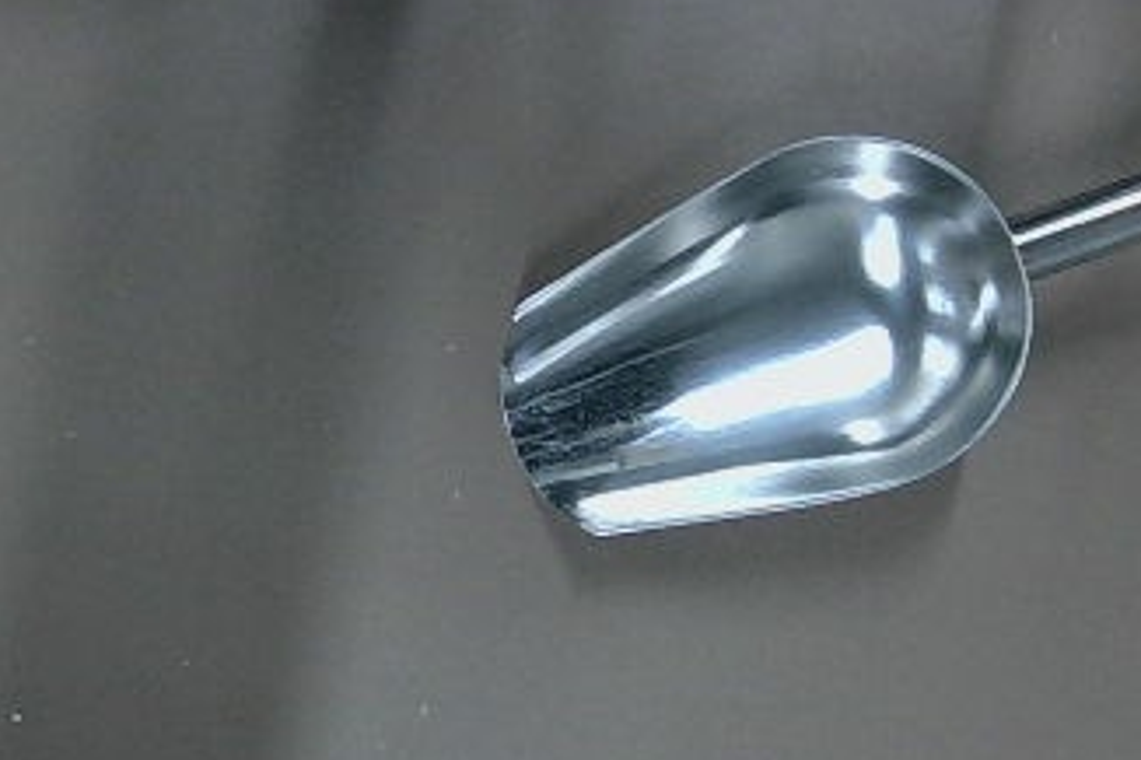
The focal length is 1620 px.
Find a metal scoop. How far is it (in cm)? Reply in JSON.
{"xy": [803, 341], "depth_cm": 45.6}
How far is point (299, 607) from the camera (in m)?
0.471
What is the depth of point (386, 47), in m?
0.484
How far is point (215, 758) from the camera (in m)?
0.468
